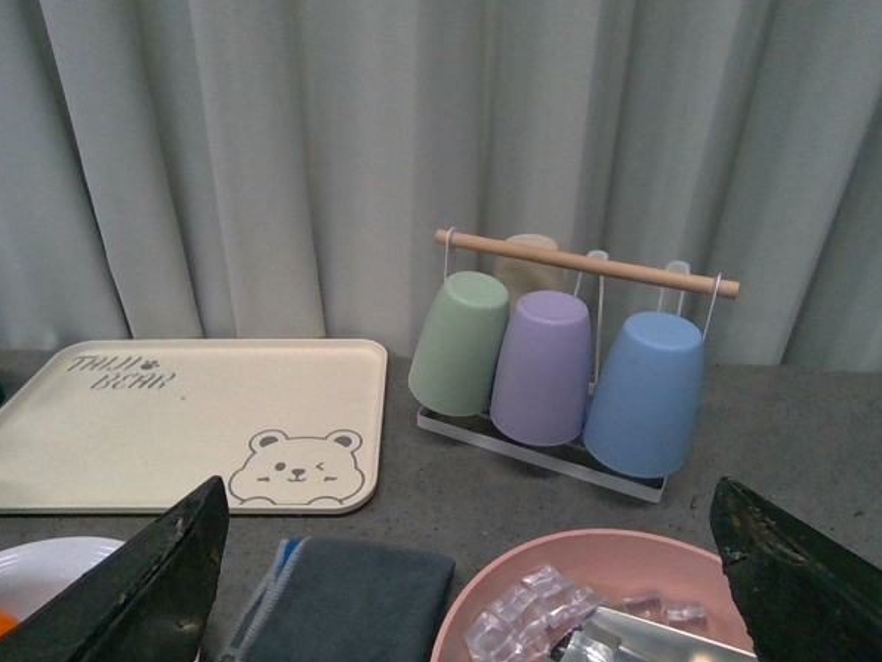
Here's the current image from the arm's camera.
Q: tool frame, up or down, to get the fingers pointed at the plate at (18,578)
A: In the tool frame, pointing straight at the plate at (18,578) requires the gripper to move down.
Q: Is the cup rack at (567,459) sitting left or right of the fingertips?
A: That's right.
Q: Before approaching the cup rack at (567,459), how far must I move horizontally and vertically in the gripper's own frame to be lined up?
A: You'd move 0.128 meters to the right and 0.262 meters down.
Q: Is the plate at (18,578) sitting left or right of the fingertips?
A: That's left.
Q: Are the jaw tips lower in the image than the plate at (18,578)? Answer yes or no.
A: No.
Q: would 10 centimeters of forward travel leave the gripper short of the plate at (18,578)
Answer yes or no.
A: Yes
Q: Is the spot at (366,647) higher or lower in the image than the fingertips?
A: In the image, the spot at (366,647) appears lower than the fingertips.
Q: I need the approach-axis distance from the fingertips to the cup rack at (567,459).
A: The cup rack at (567,459): 0.324 meters.
